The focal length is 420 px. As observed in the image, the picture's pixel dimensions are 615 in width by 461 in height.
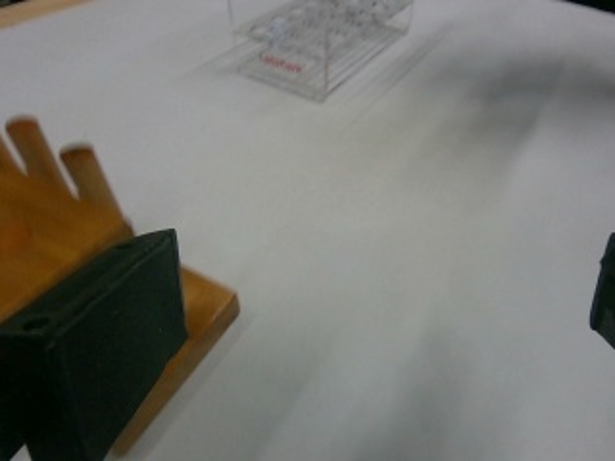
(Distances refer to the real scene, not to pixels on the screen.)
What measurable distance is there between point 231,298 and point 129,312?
0.102 meters

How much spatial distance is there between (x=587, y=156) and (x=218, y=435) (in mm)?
276

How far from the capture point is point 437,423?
150mm

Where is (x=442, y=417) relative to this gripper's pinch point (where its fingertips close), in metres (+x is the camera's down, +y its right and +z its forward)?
(0.064, 0.030, 0.041)

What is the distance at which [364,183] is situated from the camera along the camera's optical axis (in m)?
0.242

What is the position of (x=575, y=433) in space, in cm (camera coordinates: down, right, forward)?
(7.6, 10.1, 14.7)

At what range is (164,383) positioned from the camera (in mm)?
151

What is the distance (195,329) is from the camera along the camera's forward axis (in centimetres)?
16.2

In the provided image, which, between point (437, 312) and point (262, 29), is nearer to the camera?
point (437, 312)

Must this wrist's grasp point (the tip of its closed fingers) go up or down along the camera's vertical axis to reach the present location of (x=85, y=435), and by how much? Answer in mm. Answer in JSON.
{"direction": "down", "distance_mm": 23}

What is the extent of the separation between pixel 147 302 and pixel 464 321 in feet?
0.475

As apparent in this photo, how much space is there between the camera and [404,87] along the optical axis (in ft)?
1.050

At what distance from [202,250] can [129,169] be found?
7.9 cm

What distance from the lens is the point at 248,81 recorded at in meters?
0.321

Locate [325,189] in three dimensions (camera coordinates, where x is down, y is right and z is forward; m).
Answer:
(-0.024, 0.011, 0.238)

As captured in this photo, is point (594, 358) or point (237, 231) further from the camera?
point (237, 231)

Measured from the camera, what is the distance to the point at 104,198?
150 millimetres

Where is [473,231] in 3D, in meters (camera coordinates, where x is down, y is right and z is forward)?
(0.000, 0.090, 0.217)

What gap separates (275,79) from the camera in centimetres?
32.0

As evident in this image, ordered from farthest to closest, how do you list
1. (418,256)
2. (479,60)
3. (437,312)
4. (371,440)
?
(479,60)
(418,256)
(437,312)
(371,440)

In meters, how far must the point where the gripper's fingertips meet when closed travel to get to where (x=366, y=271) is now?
0.089

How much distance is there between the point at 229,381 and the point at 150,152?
0.157 meters

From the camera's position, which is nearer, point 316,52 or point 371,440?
point 371,440

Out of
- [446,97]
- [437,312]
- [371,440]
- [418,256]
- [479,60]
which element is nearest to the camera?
[371,440]

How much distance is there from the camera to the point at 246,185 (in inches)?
9.46

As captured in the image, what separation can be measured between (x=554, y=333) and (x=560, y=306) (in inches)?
0.63

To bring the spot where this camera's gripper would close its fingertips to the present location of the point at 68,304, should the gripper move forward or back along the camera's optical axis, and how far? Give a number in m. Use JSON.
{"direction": "back", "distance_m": 0.047}
